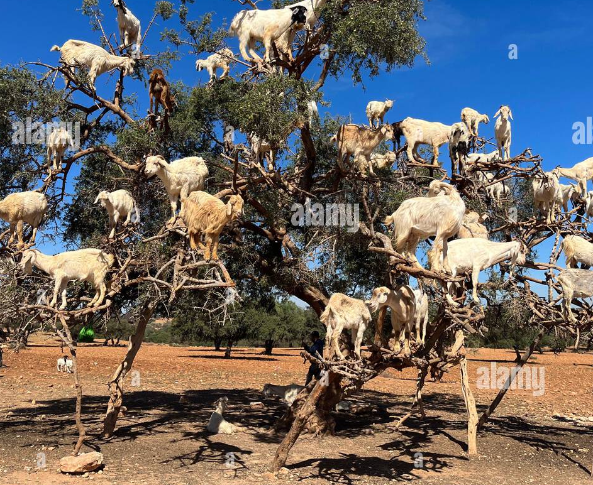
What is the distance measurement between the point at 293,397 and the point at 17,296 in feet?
26.3

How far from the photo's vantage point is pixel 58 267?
959 centimetres

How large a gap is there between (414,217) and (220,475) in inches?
236

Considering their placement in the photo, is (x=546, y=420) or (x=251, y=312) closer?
(x=546, y=420)

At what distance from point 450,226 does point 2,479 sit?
855 centimetres

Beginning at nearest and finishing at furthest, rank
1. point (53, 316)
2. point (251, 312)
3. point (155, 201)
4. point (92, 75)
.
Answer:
1. point (53, 316)
2. point (92, 75)
3. point (155, 201)
4. point (251, 312)

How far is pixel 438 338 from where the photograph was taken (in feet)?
33.8

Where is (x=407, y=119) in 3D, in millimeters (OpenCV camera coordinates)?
(2511, -2781, 11715)

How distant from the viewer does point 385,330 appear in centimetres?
1097

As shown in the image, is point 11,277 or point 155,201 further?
point 155,201

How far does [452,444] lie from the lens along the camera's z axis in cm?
1259

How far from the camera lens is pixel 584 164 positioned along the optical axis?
37.7 ft

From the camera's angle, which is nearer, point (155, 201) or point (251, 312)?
point (155, 201)

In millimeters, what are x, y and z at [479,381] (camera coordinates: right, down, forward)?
(10227, 7782, 28766)

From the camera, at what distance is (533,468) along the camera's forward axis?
10.5 metres

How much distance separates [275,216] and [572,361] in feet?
124

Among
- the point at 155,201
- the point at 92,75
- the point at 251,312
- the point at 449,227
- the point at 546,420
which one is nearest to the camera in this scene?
the point at 449,227

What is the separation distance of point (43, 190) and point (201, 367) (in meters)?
20.6

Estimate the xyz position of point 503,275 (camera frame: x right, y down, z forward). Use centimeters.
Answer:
(437, 70, 1086)

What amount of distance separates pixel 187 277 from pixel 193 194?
1439 millimetres

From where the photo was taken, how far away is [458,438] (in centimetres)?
1321

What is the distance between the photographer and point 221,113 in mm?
12287

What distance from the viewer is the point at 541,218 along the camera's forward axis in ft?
36.9
